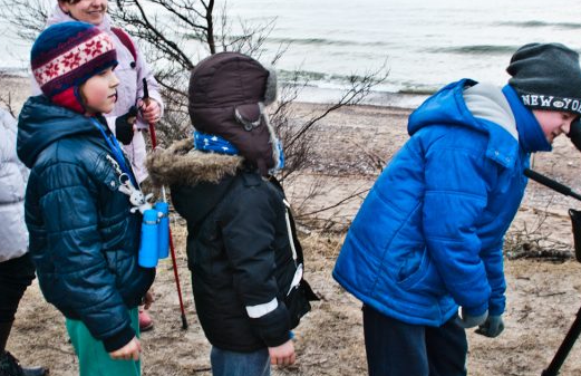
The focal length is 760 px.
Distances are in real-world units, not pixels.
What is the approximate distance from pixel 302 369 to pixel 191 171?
5.76ft

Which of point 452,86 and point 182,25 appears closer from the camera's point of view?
point 452,86

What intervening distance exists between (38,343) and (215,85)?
235 cm

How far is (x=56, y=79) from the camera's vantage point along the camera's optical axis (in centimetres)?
238

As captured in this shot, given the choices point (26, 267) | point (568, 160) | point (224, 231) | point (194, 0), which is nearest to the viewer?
point (224, 231)

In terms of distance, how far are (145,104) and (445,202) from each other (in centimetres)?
185

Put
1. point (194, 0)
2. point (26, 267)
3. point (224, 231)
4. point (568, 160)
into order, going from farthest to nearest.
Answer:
1. point (568, 160)
2. point (194, 0)
3. point (26, 267)
4. point (224, 231)

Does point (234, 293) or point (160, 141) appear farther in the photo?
point (160, 141)

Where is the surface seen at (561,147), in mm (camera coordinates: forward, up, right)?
(13604, 693, 4722)

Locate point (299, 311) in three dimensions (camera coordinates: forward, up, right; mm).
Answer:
(2611, -426, 30)

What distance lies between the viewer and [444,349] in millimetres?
2794

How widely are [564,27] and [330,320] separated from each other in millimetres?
30315

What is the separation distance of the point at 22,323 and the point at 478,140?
2.97 metres

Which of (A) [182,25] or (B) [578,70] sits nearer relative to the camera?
(B) [578,70]

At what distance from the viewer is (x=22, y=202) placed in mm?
3210

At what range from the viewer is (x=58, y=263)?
227cm

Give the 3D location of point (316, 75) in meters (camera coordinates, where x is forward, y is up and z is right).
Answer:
(24.08, 3.51, 0.79)

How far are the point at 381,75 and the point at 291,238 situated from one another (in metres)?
21.8

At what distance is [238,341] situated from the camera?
2483 millimetres

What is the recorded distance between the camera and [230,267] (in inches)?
94.1

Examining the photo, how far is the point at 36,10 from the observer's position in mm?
8155

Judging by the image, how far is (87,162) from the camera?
231 centimetres

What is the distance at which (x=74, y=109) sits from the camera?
2.43m
